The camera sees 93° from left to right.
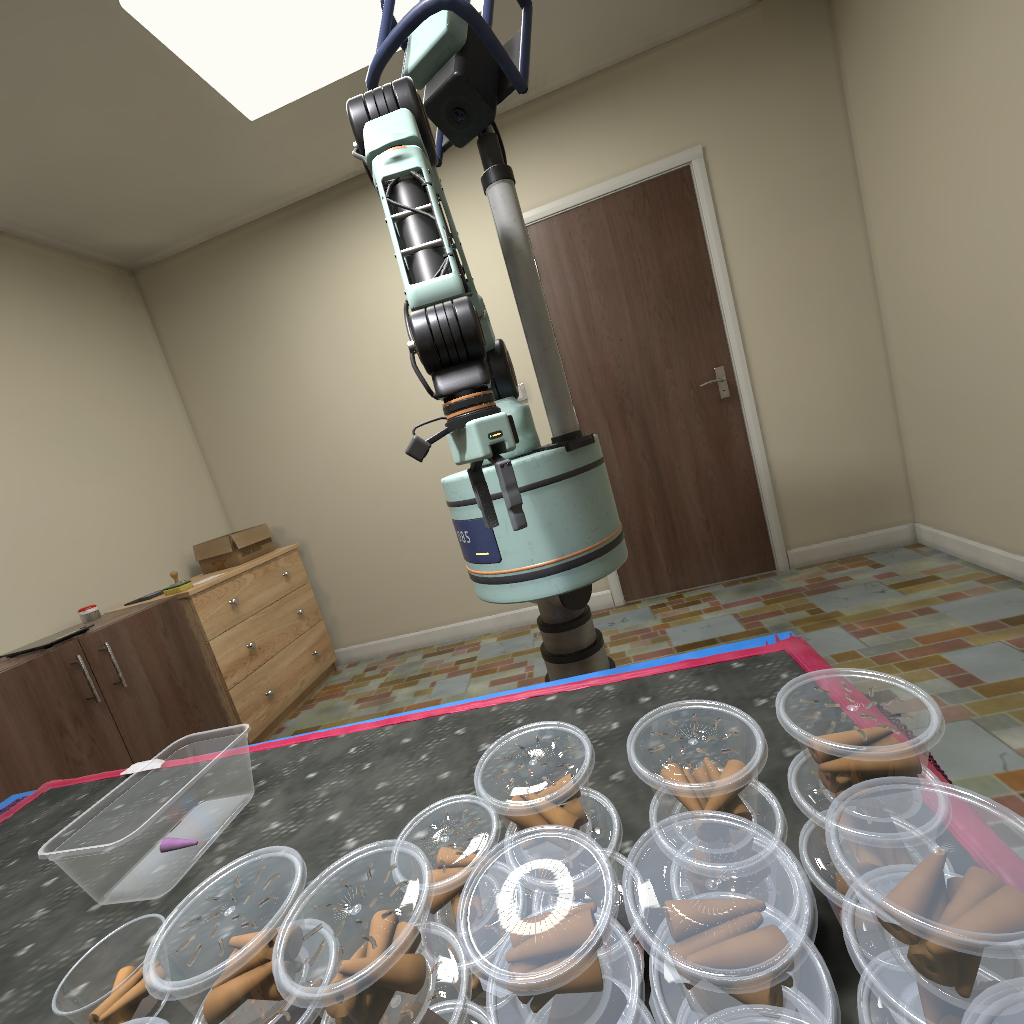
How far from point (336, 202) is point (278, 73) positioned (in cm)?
80.1

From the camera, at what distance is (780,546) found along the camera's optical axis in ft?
8.058

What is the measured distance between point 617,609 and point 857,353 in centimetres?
167.1

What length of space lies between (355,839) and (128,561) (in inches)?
96.39

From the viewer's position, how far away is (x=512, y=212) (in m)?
0.834

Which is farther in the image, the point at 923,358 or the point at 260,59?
the point at 923,358

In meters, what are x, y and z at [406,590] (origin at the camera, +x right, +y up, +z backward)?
(-0.616, -0.458, -2.830)

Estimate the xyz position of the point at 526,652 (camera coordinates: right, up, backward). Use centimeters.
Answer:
(7.2, -69.7, -240.5)

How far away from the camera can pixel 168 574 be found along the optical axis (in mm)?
2455

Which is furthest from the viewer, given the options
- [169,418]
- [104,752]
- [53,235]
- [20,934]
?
[169,418]

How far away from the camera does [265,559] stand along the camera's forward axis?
2.503 m

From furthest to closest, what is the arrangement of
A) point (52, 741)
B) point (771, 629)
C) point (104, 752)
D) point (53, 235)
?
point (53, 235) → point (771, 629) → point (104, 752) → point (52, 741)

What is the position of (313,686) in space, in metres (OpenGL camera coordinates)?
(-1.096, -0.964, -2.676)

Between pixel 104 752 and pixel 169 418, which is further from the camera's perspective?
pixel 169 418

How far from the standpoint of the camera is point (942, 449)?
204.6 cm

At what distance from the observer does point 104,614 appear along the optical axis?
2.067 m

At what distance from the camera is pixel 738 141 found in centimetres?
216.4

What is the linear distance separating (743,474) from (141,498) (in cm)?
301.3

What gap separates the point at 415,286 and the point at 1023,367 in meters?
2.065

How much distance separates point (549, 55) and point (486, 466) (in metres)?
2.120

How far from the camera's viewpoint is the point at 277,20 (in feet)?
4.902

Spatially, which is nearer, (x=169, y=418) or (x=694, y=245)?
(x=694, y=245)

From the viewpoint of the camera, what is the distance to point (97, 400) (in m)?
2.326
